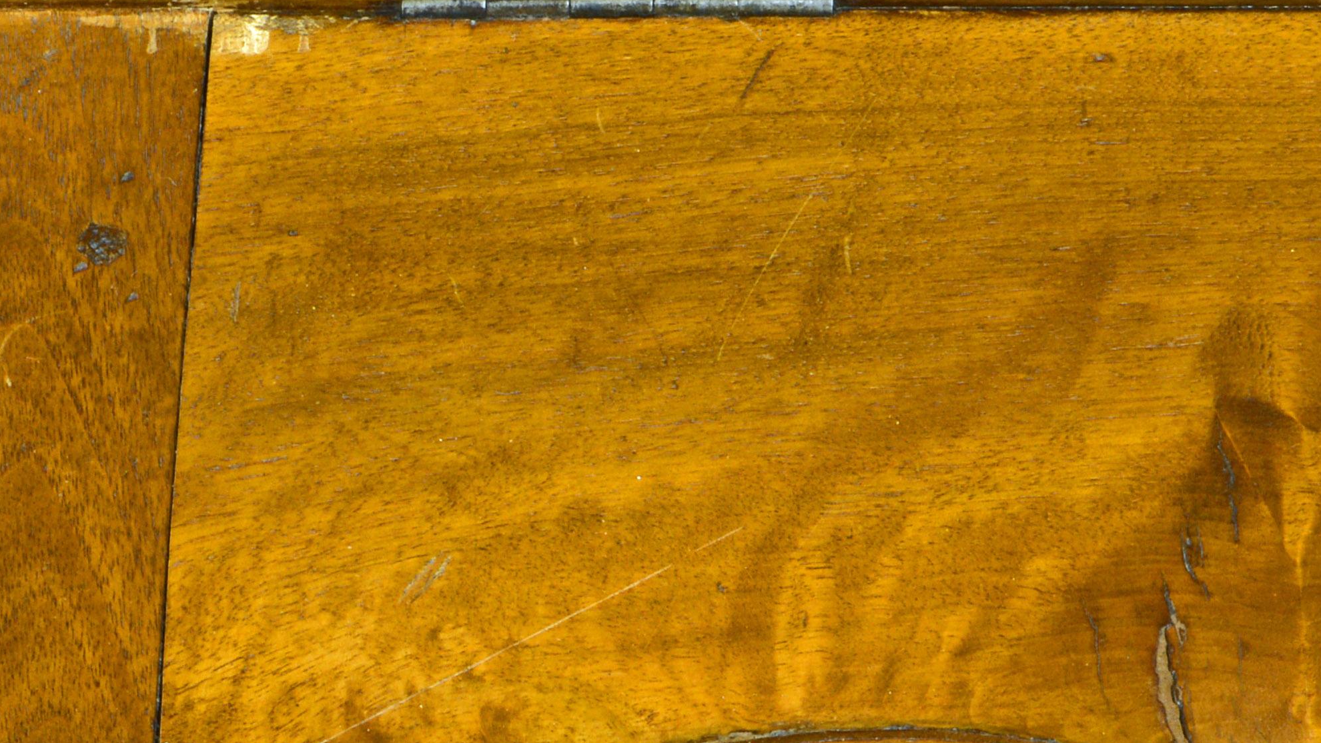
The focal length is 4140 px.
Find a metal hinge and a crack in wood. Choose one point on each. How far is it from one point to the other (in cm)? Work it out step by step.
Metal hinge: at (618, 7), depth ≈ 58.0 cm
Crack in wood: at (821, 735), depth ≈ 52.0 cm
Offset across the image ≈ 10.9 cm
Depth offset = 58.0 - 52.0 = 6.0 cm
Total distance = √(offset across the image² + depth offset²) = √(10.9² + 6.0²) = 12.4 cm
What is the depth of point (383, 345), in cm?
54.8
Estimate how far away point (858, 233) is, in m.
0.559
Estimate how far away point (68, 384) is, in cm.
54.0
